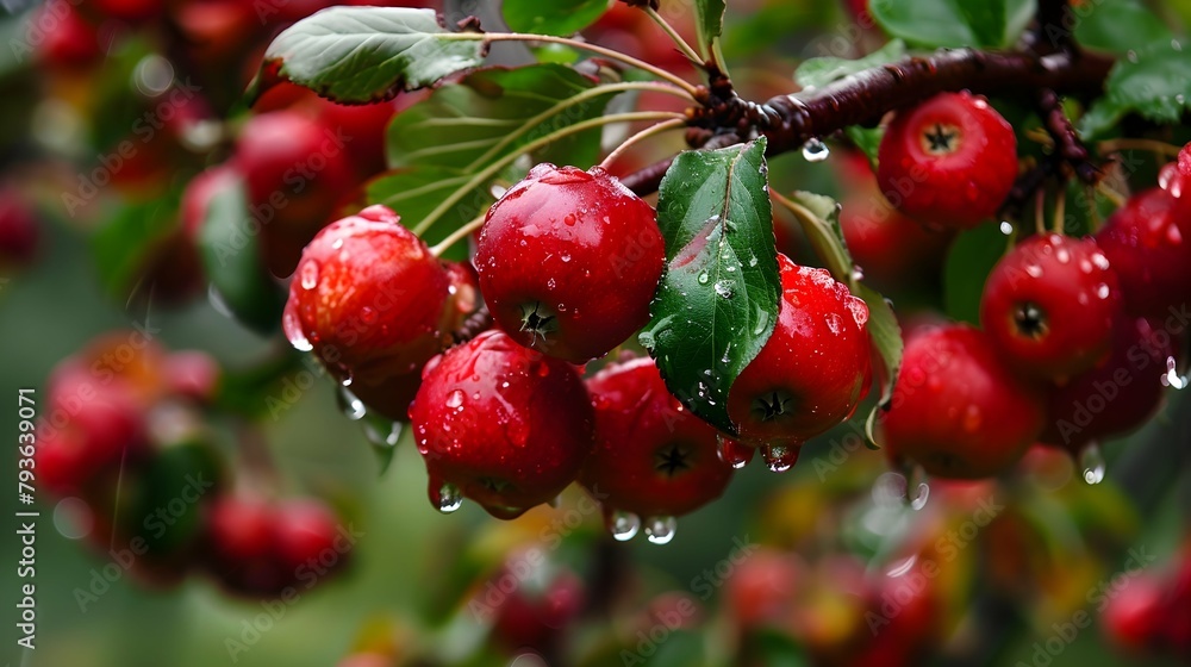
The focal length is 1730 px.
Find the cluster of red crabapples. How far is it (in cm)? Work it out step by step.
Position in the image: (544, 341)
Endpoints: (287, 303), (854, 407)
Size in pixels = √((854 - 287)² + (407 - 303)²) = 576 px
Physical size ≈ 7.7 cm
Depth = focal length · physical size / size in pixels = 1730 · 7.7 / 576 = 23.1 cm
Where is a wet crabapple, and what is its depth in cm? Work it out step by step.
Position in the image: (370, 300)
Endpoints: (356, 214), (390, 415)
Size in pixels = √((390 - 356)² + (415 - 214)²) = 204 px
Physical size ≈ 2.8 cm
Depth = focal length · physical size / size in pixels = 1730 · 2.8 / 204 = 23.7 cm
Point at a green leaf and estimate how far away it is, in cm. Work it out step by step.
Position in the image: (714, 275)
Endpoints: (702, 416), (725, 149)
Size in pixels = √((725 - 702)² + (416 - 149)²) = 268 px
Physical size ≈ 3.2 cm
Depth = focal length · physical size / size in pixels = 1730 · 3.2 / 268 = 20.7 cm
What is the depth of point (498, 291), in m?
0.21
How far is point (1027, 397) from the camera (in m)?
0.27
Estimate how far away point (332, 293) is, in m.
0.24
